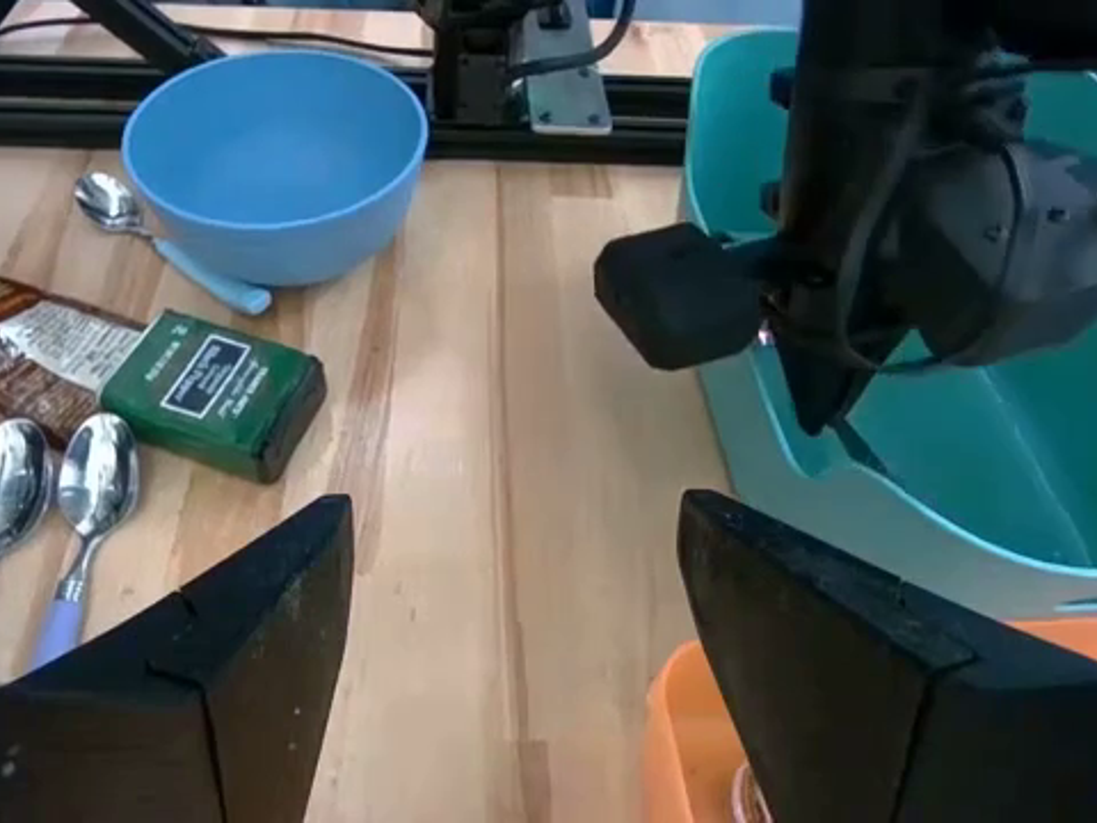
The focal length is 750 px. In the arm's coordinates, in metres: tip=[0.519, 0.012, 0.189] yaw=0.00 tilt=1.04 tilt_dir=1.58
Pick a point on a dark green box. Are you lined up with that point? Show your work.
Dark green box: pixel (215, 392)
Where the gripper would land if it went straight down: (500, 807)
Gap right in the picture ≈ -0.122 m
Gap up in the picture ≈ 0.156 m
Picture right, in the arm's axes = (cos(yaw), sin(yaw)) = (cos(0.00), sin(0.00)) = (1.000, 0.000)
Picture up, in the arm's axes = (-sin(yaw), cos(yaw)) = (0.000, 1.000)
Move = gap right · picture right + gap up · picture up = -0.122 · (1.000, 0.000) + 0.156 · (0.000, 1.000) = (-0.122, 0.156) m
New position = tip + move = (0.519, 0.012) + (-0.122, 0.156) = (0.397, 0.168) m
Distance to move = √((-0.122)² + 0.156²) = 0.198 m
Lined up (within 0.02 m)? 0.198 ≥ 0.02, so no
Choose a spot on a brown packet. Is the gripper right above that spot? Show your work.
Brown packet: pixel (21, 344)
Where the gripper would land if it went straight down: (500, 807)
Gap right in the picture ≈ -0.224 m
Gap up in the picture ≈ 0.190 m
Picture right, in the arm's axes = (cos(yaw), sin(yaw)) = (cos(0.00), sin(0.00)) = (1.000, 0.000)
Picture up, in the arm's axes = (-sin(yaw), cos(yaw)) = (0.000, 1.000)
Move = gap right · picture right + gap up · picture up = -0.224 · (1.000, 0.000) + 0.190 · (0.000, 1.000) = (-0.224, 0.190) m
New position = tip + move = (0.519, 0.012) + (-0.224, 0.190) = (0.295, 0.202) m
Distance to move = √((-0.224)² + 0.190²) = 0.294 m
Lined up (within 0.02 m)? 0.294 ≥ 0.02, so no
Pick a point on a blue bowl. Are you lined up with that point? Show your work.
Blue bowl: pixel (275, 138)
Where the gripper would land if it went straight down: (500, 807)
Gap right in the picture ≈ -0.121 m
Gap up in the picture ≈ 0.334 m
Picture right, in the arm's axes = (cos(yaw), sin(yaw)) = (cos(0.00), sin(0.00)) = (1.000, 0.000)
Picture up, in the arm's axes = (-sin(yaw), cos(yaw)) = (0.000, 1.000)
Move = gap right · picture right + gap up · picture up = -0.121 · (1.000, 0.000) + 0.334 · (0.000, 1.000) = (-0.121, 0.334) m
New position = tip + move = (0.519, 0.012) + (-0.121, 0.334) = (0.398, 0.346) m
Distance to move = √((-0.121)² + 0.334²) = 0.355 m
Lined up (within 0.02 m)? 0.355 ≥ 0.02, so no
